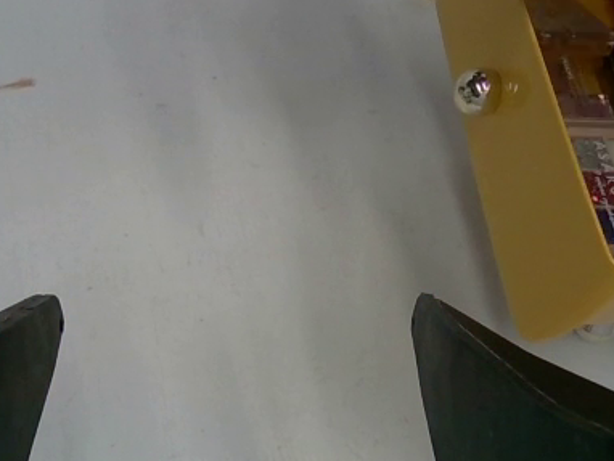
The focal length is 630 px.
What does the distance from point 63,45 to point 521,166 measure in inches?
13.62

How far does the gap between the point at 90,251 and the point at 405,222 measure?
0.204 meters

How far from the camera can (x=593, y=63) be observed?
352 millimetres

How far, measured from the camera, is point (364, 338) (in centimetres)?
38.1

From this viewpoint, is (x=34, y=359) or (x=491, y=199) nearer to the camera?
(x=34, y=359)

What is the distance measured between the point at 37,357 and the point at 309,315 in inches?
10.21

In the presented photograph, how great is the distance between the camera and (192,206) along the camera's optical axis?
410mm

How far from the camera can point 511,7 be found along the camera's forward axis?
0.293 m

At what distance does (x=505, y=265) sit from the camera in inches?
11.83

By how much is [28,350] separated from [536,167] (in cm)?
22.0

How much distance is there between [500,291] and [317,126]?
16.7 cm

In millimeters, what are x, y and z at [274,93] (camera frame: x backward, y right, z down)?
(-459, -24, -99)

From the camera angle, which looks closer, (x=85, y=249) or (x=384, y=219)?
(x=85, y=249)

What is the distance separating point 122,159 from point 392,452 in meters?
0.253

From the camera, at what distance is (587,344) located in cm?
39.4

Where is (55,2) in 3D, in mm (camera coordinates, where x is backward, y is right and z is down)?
(-480, -196, -178)

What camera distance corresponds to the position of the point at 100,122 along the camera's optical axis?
43.3cm

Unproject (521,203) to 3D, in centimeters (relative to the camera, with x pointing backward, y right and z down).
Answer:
(-28.6, 9.5, -1.2)

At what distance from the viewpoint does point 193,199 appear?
1.351ft

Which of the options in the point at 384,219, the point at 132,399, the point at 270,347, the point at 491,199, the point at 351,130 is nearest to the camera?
the point at 491,199

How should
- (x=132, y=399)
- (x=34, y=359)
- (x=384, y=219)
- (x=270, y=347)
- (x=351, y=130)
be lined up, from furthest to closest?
(x=351, y=130), (x=384, y=219), (x=270, y=347), (x=132, y=399), (x=34, y=359)

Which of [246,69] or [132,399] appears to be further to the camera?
[246,69]

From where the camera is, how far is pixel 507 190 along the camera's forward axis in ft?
0.975
